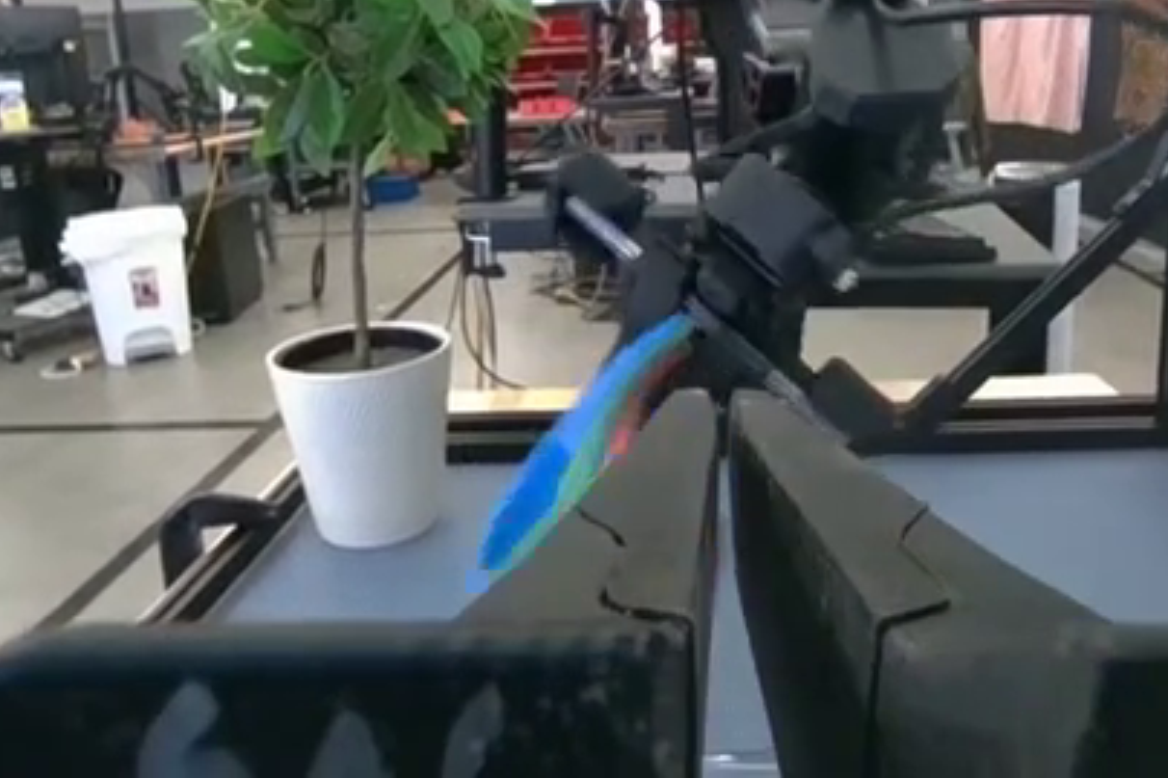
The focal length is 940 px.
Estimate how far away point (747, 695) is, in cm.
50.0
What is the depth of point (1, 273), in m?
4.282
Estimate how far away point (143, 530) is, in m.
2.472
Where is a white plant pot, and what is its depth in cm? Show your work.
Position in the image: (368, 415)
Edges: (294, 442), (444, 429)
Apparent size = √((444 − 294)² + (442 − 429)²) = 151 px
Real size ≈ 10.3 cm
Distance = focal length × real size / apparent size = 940 × 10.3 / 151 = 64.1 cm
